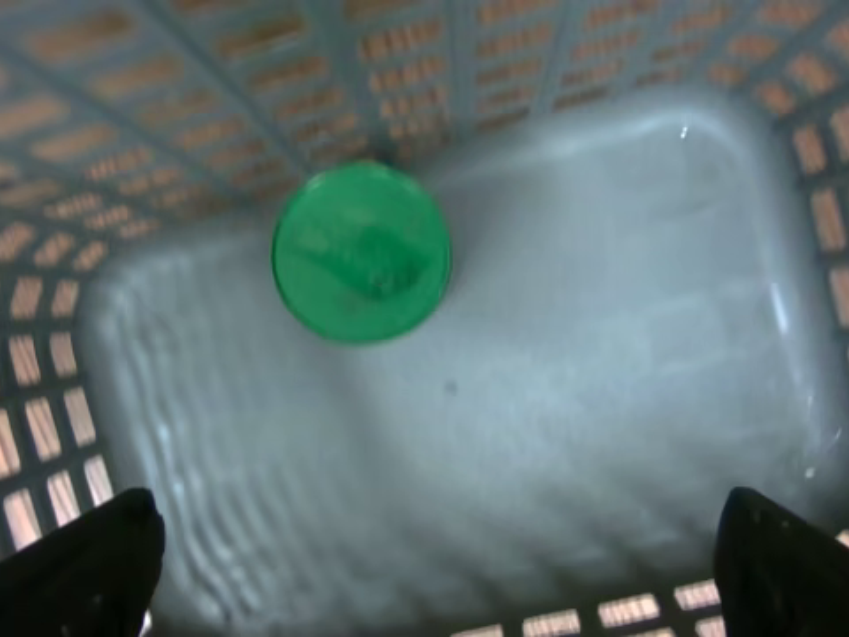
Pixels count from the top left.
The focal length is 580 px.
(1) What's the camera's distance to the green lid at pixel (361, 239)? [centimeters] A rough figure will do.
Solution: About 21 cm
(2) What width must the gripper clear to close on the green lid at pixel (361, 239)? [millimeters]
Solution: About 64 mm
